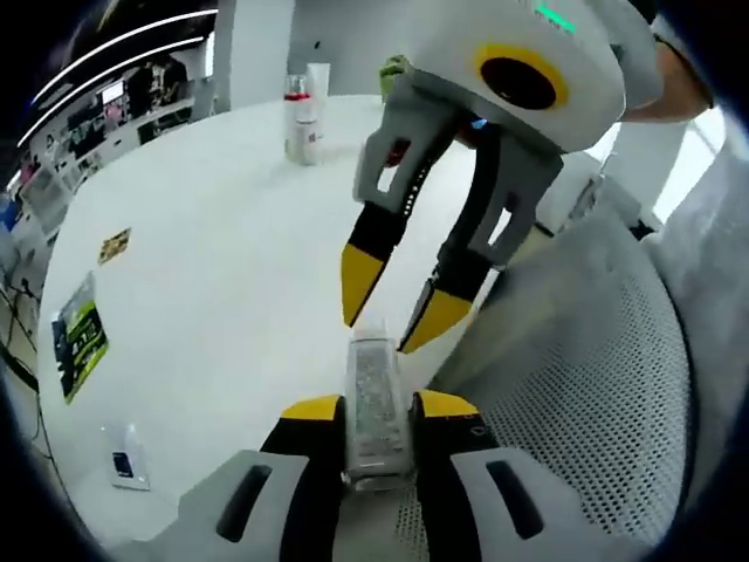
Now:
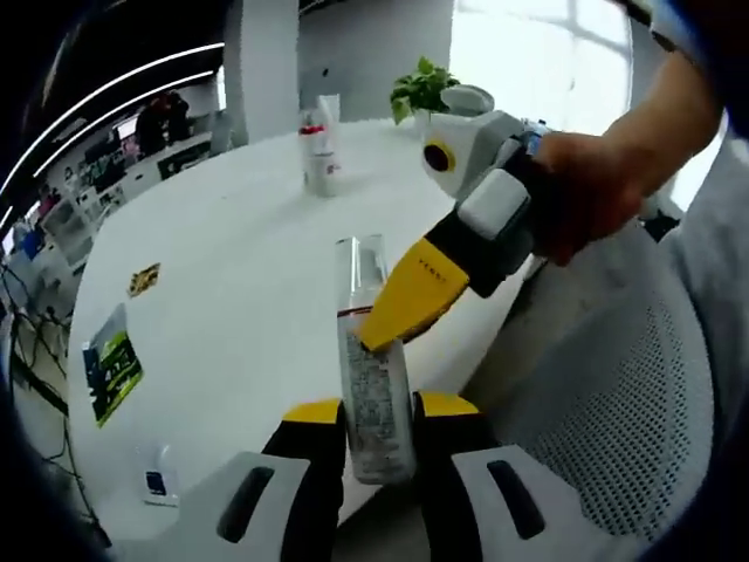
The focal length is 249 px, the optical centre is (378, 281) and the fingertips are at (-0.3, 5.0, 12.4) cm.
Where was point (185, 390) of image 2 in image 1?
[154, 365]
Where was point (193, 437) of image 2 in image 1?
[163, 416]
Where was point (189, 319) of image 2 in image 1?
[158, 287]
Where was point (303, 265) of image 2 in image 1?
[280, 233]
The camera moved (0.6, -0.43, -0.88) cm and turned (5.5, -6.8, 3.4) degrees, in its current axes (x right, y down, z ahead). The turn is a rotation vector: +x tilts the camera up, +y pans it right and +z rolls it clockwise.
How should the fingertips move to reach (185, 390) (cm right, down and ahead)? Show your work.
Same point in image 1: (154, 365)
Lens distortion: too large to triangulate
Depth: about 16.1 cm
Right of the camera: about -17.9 cm
Down from the camera: about 10.1 cm
From the fingertips = (right, down, depth) - fingertips = (-17.9, 10.1, 16.1) - (-0.3, 5.0, 12.4) = (-17.6, 5.1, 3.7) cm
Would the fingertips close on that exact spot? no
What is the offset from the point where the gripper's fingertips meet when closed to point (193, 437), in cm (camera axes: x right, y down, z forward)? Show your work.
Same point in image 1: (163, 416)
Lens distortion: too large to triangulate
Depth: about 13.2 cm
Right of the camera: about -15.5 cm
Down from the camera: about 13.0 cm
From the fingertips = (right, down, depth) - fingertips = (-15.5, 13.0, 13.2) - (-0.3, 5.0, 12.4) = (-15.2, 8.0, 0.8) cm
Would the fingertips close on that exact spot? no
